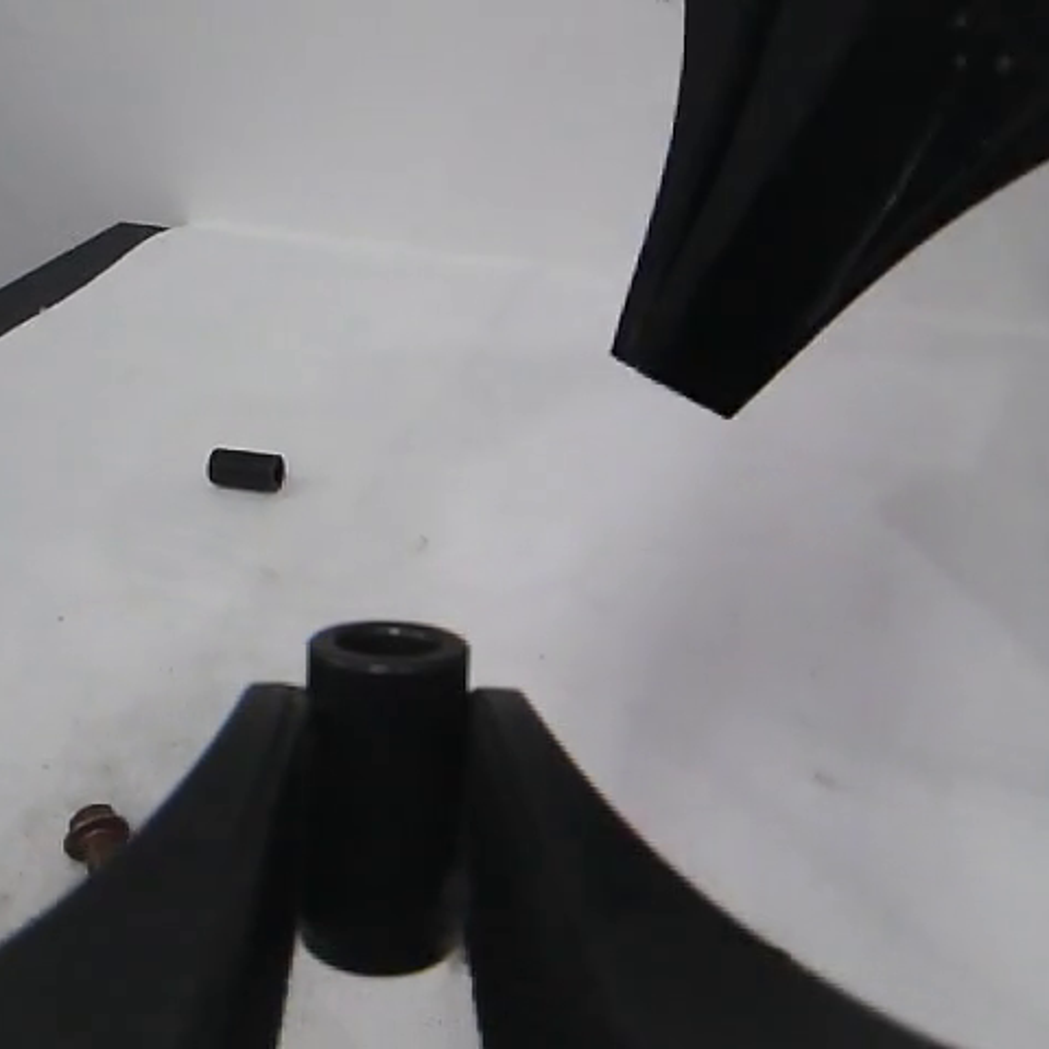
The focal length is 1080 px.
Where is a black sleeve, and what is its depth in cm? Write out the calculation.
Pixel: (385, 787)
Opposite edges: (379, 976), (390, 622)
Size in the image = √((390 − 379)² + (976 − 622)²) = 354 px
Physical size ≈ 3.5 cm
Distance from the camera = focal length × physical size ÷ size in the image = 1080 × 3.5 ÷ 354 = 10.7 cm
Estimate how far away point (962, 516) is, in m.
0.459
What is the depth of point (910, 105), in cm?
15.4
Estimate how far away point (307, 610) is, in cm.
43.5
